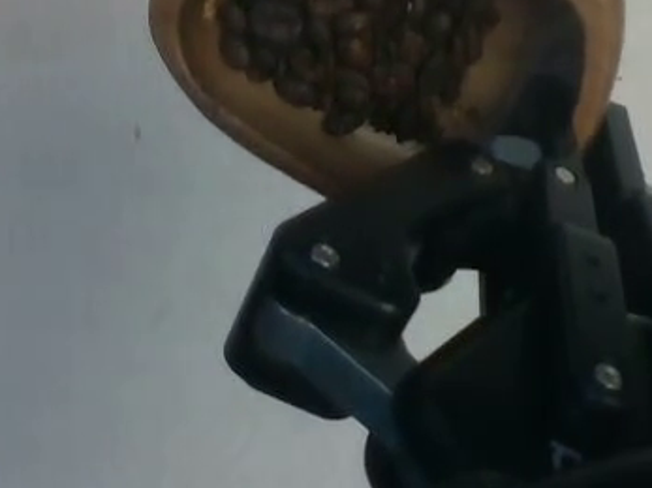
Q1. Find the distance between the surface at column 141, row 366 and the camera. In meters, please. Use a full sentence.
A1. The distance between the lens and the surface at column 141, row 366 is 0.524 meters.

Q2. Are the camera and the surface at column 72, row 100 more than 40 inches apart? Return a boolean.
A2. False

